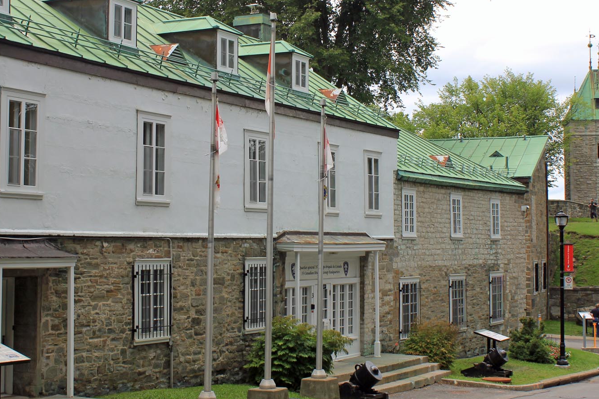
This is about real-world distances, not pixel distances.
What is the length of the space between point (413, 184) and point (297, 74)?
19.2 feet

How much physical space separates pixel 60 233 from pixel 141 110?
10.4 ft

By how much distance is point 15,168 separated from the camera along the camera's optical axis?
14.6 metres

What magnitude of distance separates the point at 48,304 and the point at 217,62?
7.55 metres

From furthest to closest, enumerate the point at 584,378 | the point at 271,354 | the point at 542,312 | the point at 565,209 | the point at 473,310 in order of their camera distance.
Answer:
1. the point at 565,209
2. the point at 542,312
3. the point at 473,310
4. the point at 584,378
5. the point at 271,354

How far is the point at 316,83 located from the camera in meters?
26.4

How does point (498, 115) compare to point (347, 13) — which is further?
point (498, 115)

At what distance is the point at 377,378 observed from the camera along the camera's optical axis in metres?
18.1

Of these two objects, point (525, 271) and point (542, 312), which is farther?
point (542, 312)

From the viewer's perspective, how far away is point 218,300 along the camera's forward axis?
18845mm

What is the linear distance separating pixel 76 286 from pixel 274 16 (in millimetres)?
6215

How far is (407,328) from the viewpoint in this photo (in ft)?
86.1

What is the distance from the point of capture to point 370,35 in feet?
117

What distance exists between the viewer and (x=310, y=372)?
62.3ft

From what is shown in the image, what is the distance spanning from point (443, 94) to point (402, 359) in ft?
140

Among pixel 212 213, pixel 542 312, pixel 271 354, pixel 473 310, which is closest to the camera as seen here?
pixel 212 213

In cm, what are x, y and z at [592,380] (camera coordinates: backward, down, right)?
(-2520, 528, 853)

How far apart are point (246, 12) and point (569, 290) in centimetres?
2132

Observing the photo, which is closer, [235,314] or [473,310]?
[235,314]

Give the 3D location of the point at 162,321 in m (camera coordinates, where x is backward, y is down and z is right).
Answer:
(-17.37, 2.47, -2.75)

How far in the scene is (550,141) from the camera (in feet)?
203

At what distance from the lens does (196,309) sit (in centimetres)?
1816

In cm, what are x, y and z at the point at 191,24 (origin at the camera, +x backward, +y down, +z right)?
(-2030, -418, -257)
